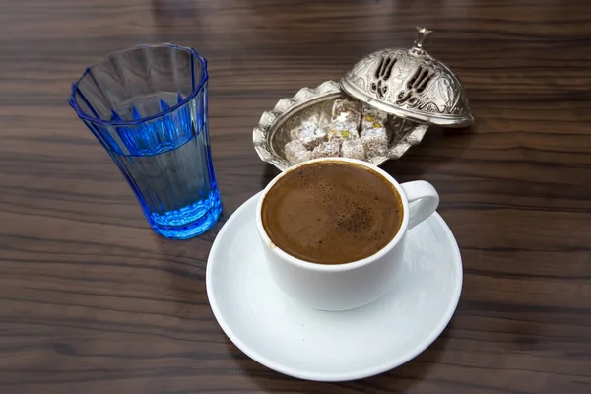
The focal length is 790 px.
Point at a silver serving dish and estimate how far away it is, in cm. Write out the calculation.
Pixel: (381, 91)
Edges: (253, 130), (460, 83)
Size in pixels = sqrt((460 - 253)^2 + (130 - 83)^2) = 212 px
Physical size ≈ 12.7 cm
Distance = focal length * physical size / size in pixels = 790 * 12.7 / 212 = 47.3 cm
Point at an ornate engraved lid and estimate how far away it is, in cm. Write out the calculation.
Pixel: (410, 86)
Edges: (354, 67), (469, 106)
Size in pixels = sqrt((469 - 354)^2 + (106 - 67)^2) = 121 px
Physical size ≈ 7.3 cm
Distance = focal length * physical size / size in pixels = 790 * 7.3 / 121 = 47.7 cm
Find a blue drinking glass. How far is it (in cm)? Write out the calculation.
Pixel: (156, 131)
Edges: (122, 50), (197, 233)
Size in pixels = sqrt((197 - 122)^2 + (233 - 50)^2) = 198 px
Physical size ≈ 10.5 cm
Distance = focal length * physical size / size in pixels = 790 * 10.5 / 198 = 41.9 cm
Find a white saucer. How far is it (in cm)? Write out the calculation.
Pixel: (332, 331)
Edges: (210, 303), (454, 309)
Size in pixels = sqrt((454 - 210)^2 + (309 - 303)^2) = 244 px
Physical size ≈ 11.5 cm
Distance = focal length * physical size / size in pixels = 790 * 11.5 / 244 = 37.2 cm
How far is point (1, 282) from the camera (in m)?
0.408
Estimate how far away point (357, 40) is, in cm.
56.0
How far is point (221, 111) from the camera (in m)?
0.496
